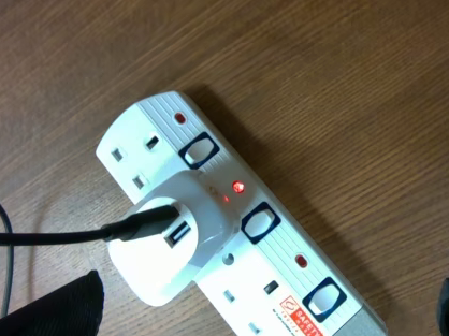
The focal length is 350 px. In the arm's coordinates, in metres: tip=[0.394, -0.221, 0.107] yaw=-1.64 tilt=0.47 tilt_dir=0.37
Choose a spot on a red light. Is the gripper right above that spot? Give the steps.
Red light: at (239, 187)
Going straight down, the gripper lands at: (313, 224)
Gap right in the picture ≈ -0.041 m
Gap up in the picture ≈ 0.022 m
Picture right, in the arm's axes = (cos(yaw), sin(yaw)) = (cos(-1.64), sin(-1.64)) = (-0.069, -0.998)
Picture up, in the arm's axes = (-sin(yaw), cos(yaw)) = (0.998, -0.069)
Move = gap right * picture right + gap up * picture up = -0.041 * (-0.069, -0.998) + 0.022 * (0.998, -0.069) = (0.025, 0.039) m
Target = tip + move = (0.394, -0.221) + (0.025, 0.039) = (0.419, -0.182) m
Length of the move = sqrt(0.025^2 + 0.039^2) = 0.046 m
Lined up (within 0.02 m)? 0.046 >= 0.02, so no
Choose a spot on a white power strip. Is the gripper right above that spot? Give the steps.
White power strip: at (297, 312)
Going straight down, the gripper lands at: (313, 224)
Gap right in the picture ≈ -0.006 m
Gap up in the picture ≈ -0.045 m
Picture right, in the arm's axes = (cos(yaw), sin(yaw)) = (cos(-1.64), sin(-1.64)) = (-0.069, -0.998)
Picture up, in the arm's axes = (-sin(yaw), cos(yaw)) = (0.998, -0.069)
Move = gap right * picture right + gap up * picture up = -0.006 * (-0.069, -0.998) + (-0.045) * (0.998, -0.069) = (-0.044, 0.009) m
Target = tip + move = (0.394, -0.221) + (-0.044, 0.009) = (0.350, -0.212) m
Length of the move = sqrt((-0.044)^2 + 0.009^2) = 0.045 m
Lined up (within 0.02 m)? 0.045 >= 0.02, so no
